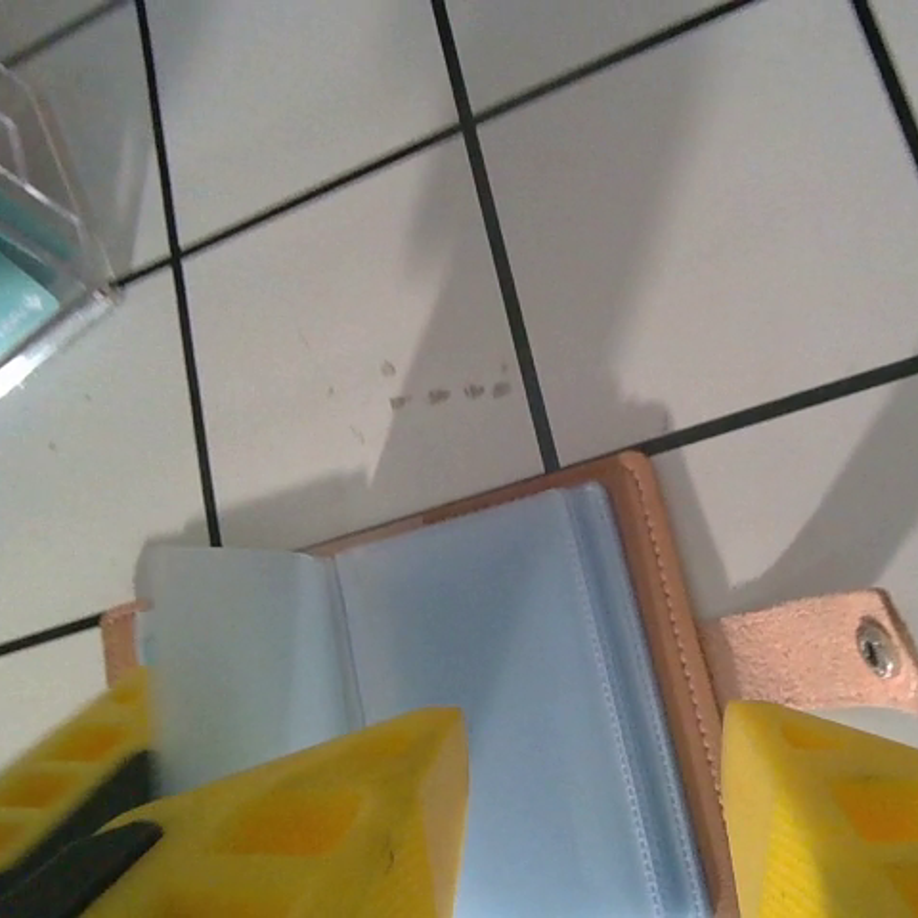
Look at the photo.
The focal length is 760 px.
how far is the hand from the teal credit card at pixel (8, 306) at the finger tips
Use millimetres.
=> 228
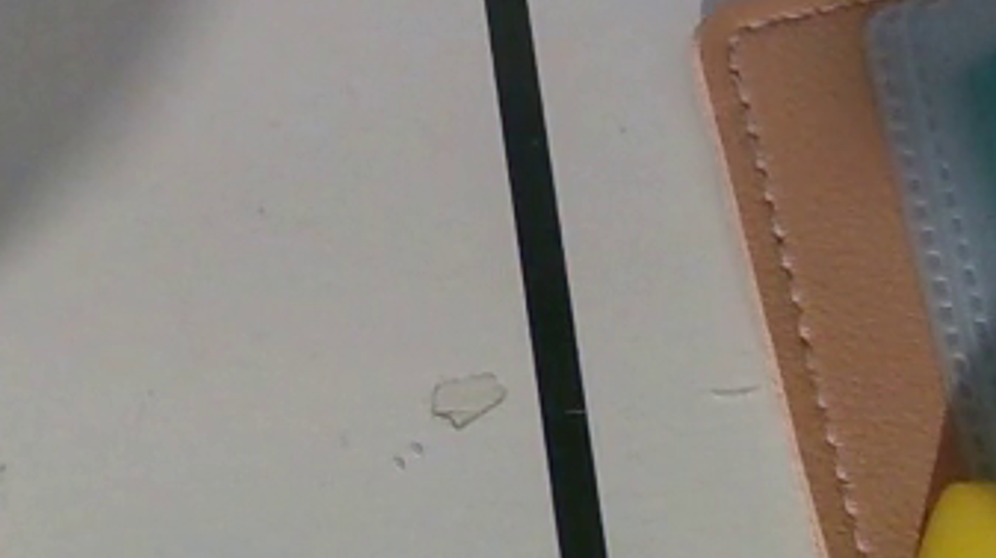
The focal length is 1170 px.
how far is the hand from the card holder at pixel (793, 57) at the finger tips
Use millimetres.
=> 57
